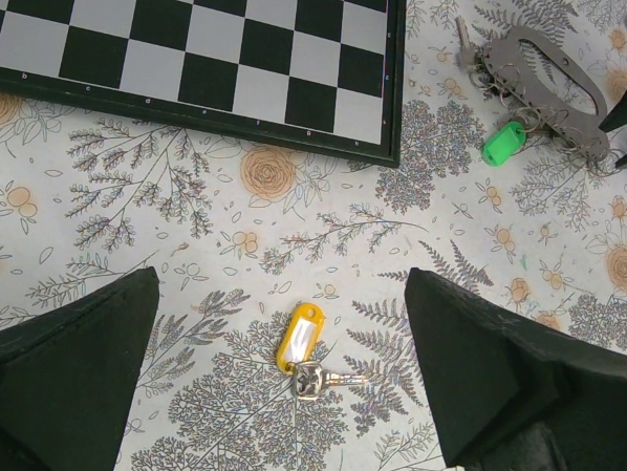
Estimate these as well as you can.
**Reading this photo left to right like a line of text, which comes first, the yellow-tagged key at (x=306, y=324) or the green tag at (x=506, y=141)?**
The yellow-tagged key

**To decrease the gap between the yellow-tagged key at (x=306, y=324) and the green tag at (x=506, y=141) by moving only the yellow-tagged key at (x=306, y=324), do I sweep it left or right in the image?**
Right

